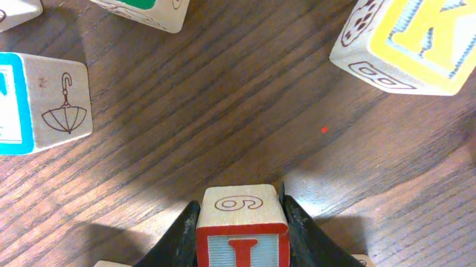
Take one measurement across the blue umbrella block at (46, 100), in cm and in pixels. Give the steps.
True size ≈ 3.0 cm
Opposite edges: (46, 57), (46, 148)
Apparent size = 148 − 57 = 91 px
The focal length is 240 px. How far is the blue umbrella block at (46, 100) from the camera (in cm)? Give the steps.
Distance from the camera = focal length × true size / apparent size = 240 × 3.0 / 91 = 7.9 cm
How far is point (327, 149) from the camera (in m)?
0.10
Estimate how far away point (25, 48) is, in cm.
9.7
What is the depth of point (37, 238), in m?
0.11
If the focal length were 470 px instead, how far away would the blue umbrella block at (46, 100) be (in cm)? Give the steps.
Distance from the camera = focal length × true size / apparent size = 470 × 3.0 / 91 = 15.5 cm
